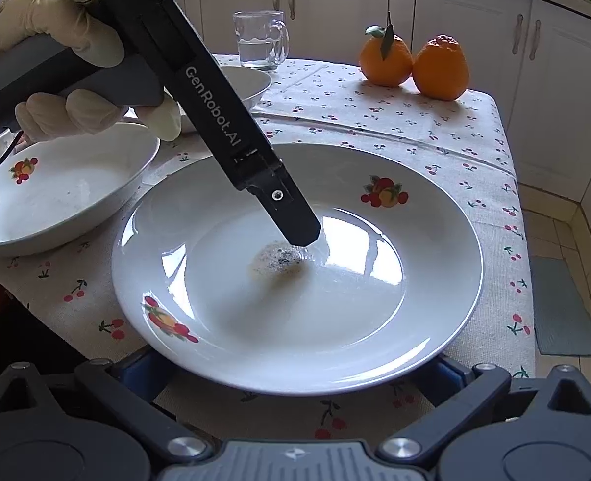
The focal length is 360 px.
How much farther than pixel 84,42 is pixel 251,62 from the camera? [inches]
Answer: 16.3
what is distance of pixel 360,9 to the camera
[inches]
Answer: 40.9
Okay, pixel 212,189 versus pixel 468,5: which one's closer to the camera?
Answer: pixel 212,189
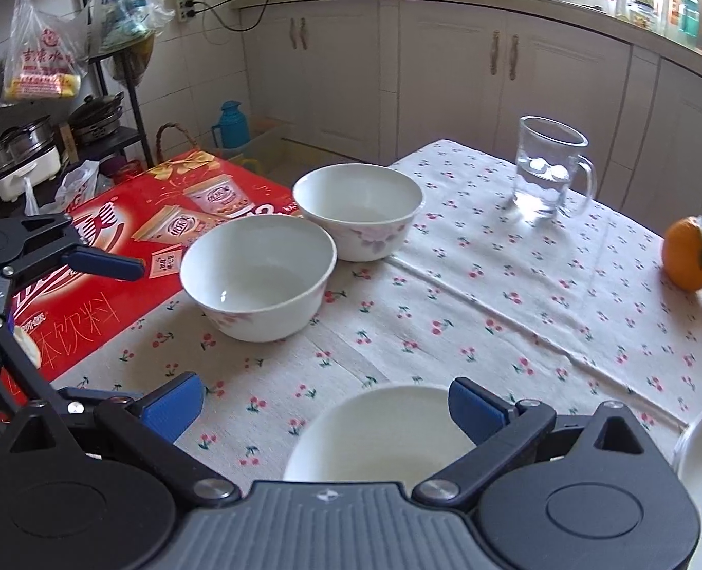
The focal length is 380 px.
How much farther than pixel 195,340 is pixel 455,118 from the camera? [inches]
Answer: 34.9
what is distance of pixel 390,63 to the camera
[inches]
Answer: 46.0
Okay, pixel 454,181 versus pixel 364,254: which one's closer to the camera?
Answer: pixel 364,254
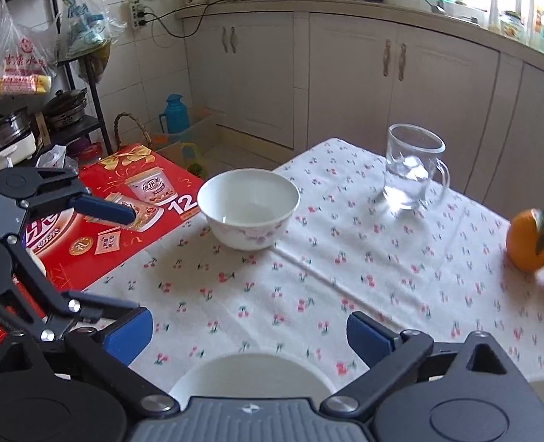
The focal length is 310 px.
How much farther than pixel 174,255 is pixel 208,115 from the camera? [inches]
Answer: 53.6
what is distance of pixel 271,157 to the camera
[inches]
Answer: 64.4
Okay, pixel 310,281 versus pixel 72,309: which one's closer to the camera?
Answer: pixel 72,309
